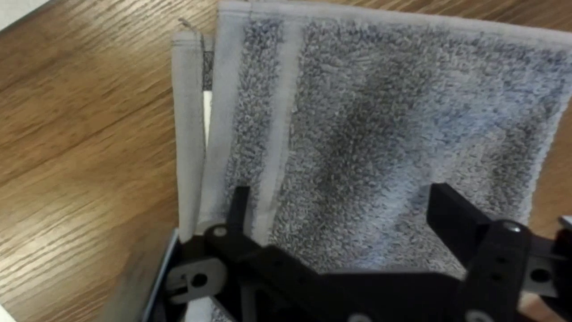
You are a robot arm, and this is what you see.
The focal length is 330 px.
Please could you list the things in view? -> A folded grey towel, a brown wood-grain surface and the black and grey parts of a gripper are in view.
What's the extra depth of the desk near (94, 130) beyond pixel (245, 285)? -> 7.3 centimeters
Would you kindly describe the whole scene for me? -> A fluffy cloth lies folded on a surface with a brown wood-grain look, seen from above. Dark gripper parts reach in from the bottom of the view, with one black finger towards the left and another towards the right. Light reflects off the wood-grain surface at the lower left.
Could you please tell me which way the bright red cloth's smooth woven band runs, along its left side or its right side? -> The cloth is actually grey rather than red, and its smooth woven band runs along its left side.
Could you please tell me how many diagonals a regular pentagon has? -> A regular pentagon has five diagonals.
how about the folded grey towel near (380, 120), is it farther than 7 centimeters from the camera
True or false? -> True
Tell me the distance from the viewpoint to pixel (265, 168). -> 15.9 centimeters
